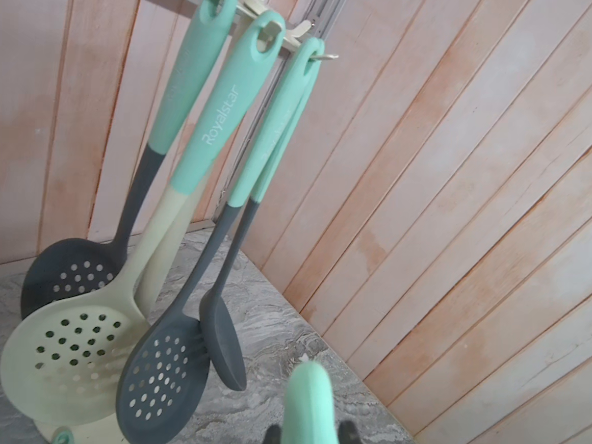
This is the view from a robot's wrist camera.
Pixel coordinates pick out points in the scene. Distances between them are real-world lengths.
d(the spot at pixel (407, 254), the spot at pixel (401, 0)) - 14.9 inches
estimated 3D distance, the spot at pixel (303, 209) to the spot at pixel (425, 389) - 15.6 inches
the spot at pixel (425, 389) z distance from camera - 24.0 inches
